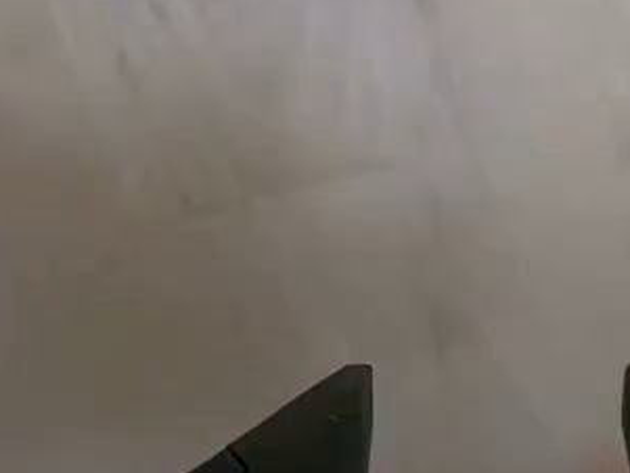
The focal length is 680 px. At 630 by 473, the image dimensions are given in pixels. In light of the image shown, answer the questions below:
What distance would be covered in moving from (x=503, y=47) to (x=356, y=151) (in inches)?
1.34

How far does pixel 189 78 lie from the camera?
119mm

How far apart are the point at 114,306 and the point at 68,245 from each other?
1.2 centimetres

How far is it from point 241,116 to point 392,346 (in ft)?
0.164

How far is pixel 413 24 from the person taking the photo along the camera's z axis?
122 mm

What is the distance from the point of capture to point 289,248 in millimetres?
124

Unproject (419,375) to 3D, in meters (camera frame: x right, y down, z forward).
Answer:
(0.021, 0.027, 0.130)

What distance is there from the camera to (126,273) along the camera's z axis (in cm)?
12.1

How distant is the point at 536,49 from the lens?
0.412 feet

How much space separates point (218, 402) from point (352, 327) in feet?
0.090

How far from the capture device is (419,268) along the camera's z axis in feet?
0.419

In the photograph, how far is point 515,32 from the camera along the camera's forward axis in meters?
0.125

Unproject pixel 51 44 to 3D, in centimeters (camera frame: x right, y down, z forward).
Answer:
(-4.0, -3.0, 11.6)

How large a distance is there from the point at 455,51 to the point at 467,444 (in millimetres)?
77

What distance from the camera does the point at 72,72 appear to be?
0.383 ft

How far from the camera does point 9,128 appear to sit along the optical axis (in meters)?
0.117

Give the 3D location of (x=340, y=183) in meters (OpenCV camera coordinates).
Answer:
(0.005, -0.010, 0.124)

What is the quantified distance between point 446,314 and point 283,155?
0.141 feet
